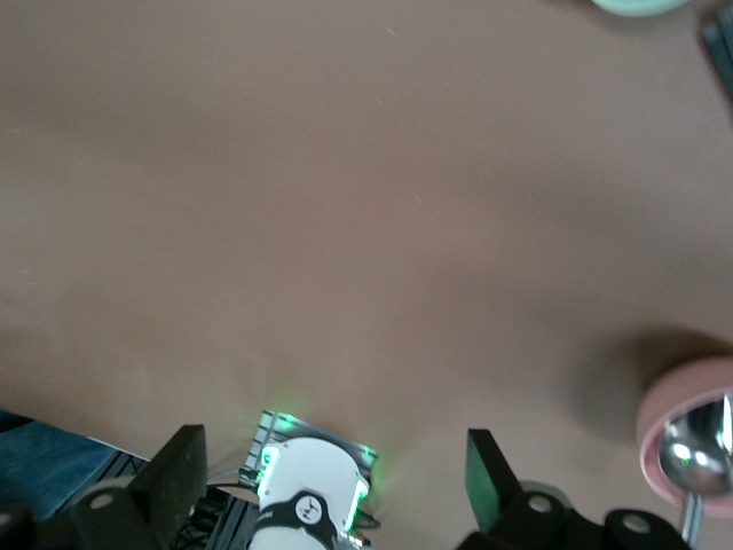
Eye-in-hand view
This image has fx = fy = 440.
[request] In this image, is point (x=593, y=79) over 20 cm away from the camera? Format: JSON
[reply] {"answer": true}
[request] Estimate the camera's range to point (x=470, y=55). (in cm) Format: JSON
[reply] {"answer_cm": 40.3}
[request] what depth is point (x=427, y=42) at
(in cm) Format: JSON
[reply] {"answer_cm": 40.3}
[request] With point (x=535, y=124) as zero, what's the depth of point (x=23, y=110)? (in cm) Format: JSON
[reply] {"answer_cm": 7.0}
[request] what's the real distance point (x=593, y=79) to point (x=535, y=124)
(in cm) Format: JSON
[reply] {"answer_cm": 6.0}
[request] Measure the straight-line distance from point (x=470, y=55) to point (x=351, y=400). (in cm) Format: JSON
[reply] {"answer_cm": 45.5}
